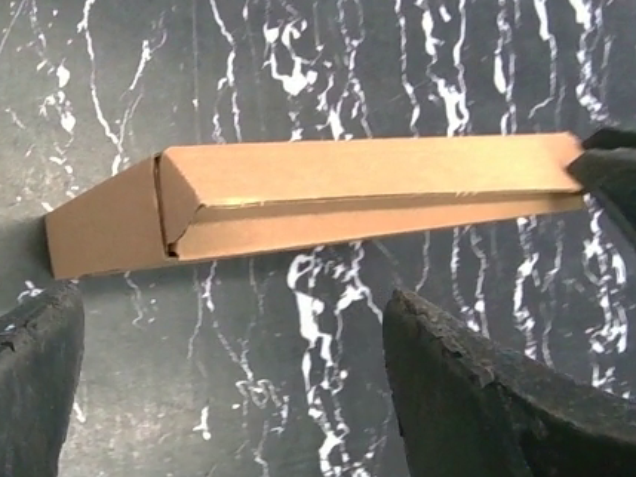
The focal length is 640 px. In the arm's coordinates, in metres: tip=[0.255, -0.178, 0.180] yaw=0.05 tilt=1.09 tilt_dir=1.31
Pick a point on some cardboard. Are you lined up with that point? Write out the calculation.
Cardboard: pixel (245, 197)
Spot straight below the gripper: (49, 302)
Error right in the picture ≈ 0.012 m
Error up in the picture ≈ 0.027 m
Picture right, in the arm's axes = (cos(yaw), sin(yaw)) = (cos(0.05), sin(0.05)) = (0.999, 0.050)
Picture up, in the arm's axes = (-sin(yaw), cos(yaw)) = (-0.050, 0.999)
Move = error right × picture right + error up × picture up = 0.012 × (0.999, 0.050) + 0.027 × (-0.050, 0.999) = (0.011, 0.028) m
New position = tip + move = (0.255, -0.178) + (0.011, 0.028) = (0.266, -0.150) m
Distance to move = √(0.011² + 0.028²) = 0.030 m
Lined up (within 0.02 m)? 0.030 ≥ 0.02, so no
